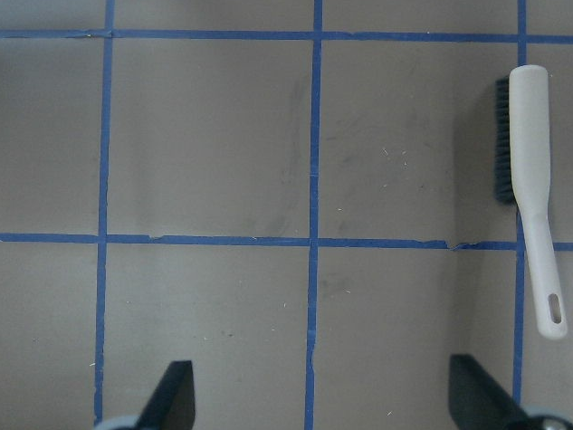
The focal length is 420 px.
**Question:** Depth of point (497, 71) from the viewer?
**Answer:** 478 mm

**Question:** Depth of point (316, 197) from the viewer?
**Answer:** 482 mm

**Question:** Depth of point (33, 113) from the viewer?
**Answer:** 484 mm

**Question:** Depth of point (329, 381) from the viewer?
**Answer:** 483 mm

**Question:** Depth of point (44, 30) from the viewer?
**Answer:** 483 mm

**Question:** Depth of point (108, 179) from the viewer?
**Answer:** 484 mm

**Question:** What's the distance from my viewpoint to point (266, 348)?
**Answer:** 483 mm

